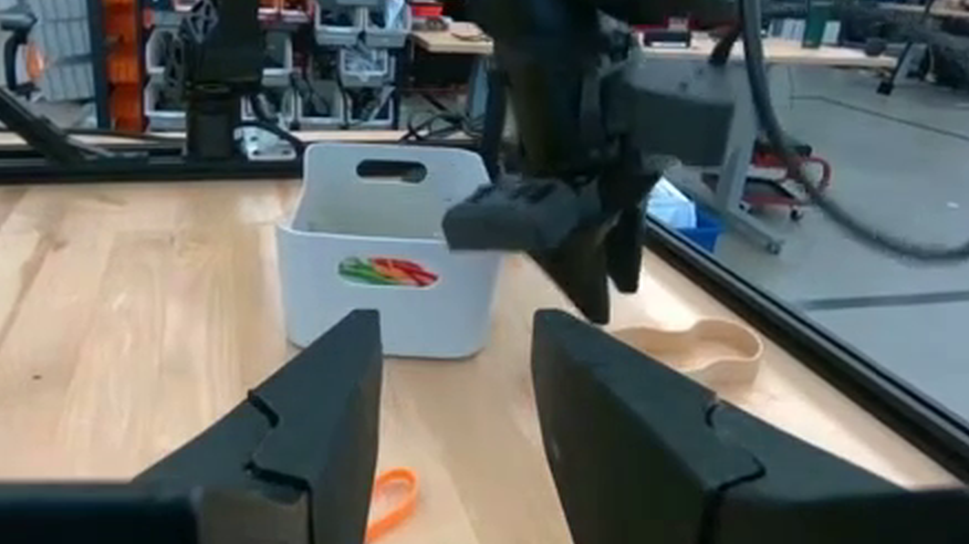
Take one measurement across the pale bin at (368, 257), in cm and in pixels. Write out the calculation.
True size ≈ 12.6 cm
Edges: (276, 244), (500, 256)
Apparent size = √((500 - 276)² + (256 - 244)²) = 224 px
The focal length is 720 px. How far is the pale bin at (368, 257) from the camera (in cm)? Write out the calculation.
Distance from the camera = focal length · true size / apparent size = 720 · 12.6 / 224 = 40.5 cm
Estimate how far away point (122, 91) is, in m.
2.724
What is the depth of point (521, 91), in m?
0.347
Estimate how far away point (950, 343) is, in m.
2.188
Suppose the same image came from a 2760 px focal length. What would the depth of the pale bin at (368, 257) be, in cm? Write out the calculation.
Distance from the camera = focal length · true size / apparent size = 2760 · 12.6 / 224 = 155.2 cm
